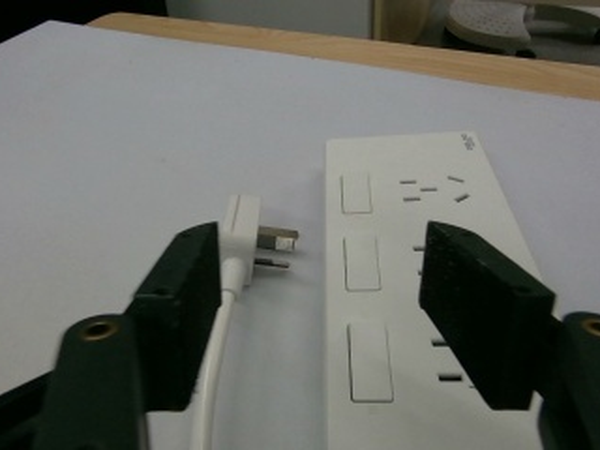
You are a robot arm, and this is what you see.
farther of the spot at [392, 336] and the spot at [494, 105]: the spot at [494, 105]
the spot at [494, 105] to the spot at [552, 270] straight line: 14.5cm
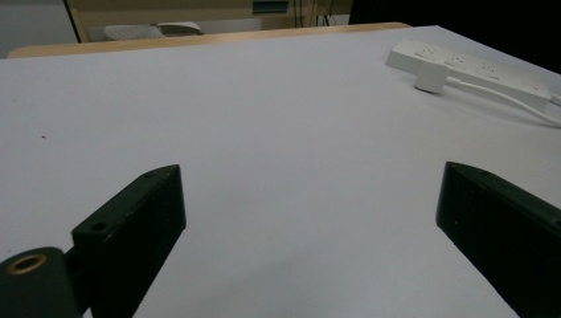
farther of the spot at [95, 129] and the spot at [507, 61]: the spot at [507, 61]
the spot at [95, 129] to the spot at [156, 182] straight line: 22.4cm
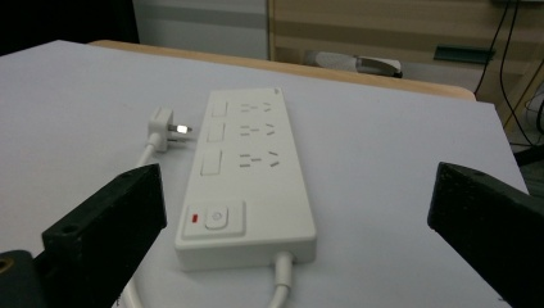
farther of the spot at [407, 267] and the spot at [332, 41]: the spot at [332, 41]
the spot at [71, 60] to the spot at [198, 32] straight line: 126.4cm
